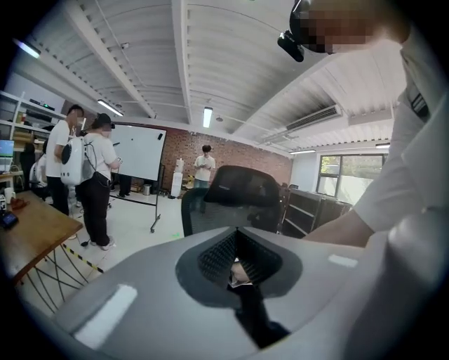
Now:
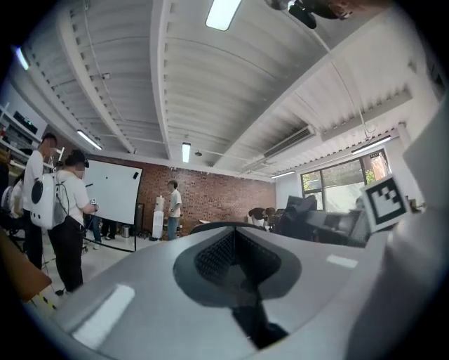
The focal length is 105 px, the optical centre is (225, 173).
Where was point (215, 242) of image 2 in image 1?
on the gripper
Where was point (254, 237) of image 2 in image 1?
on the gripper
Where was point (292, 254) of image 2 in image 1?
on the gripper
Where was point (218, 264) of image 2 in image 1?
on the gripper
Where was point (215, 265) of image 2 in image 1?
on the gripper
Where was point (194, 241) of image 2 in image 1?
on the gripper
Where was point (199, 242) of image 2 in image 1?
on the gripper
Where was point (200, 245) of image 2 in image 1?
on the gripper
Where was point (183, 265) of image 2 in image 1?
on the gripper
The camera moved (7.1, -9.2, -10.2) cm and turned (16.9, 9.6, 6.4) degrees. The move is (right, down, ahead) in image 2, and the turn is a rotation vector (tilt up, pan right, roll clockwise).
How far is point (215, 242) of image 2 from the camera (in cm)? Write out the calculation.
Same point in image 1: it moves with the camera, so can't triangulate
Depth by eye: about 7.5 cm
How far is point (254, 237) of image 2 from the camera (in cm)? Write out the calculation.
Same point in image 1: it moves with the camera, so can't triangulate
Depth by eye: about 8.2 cm
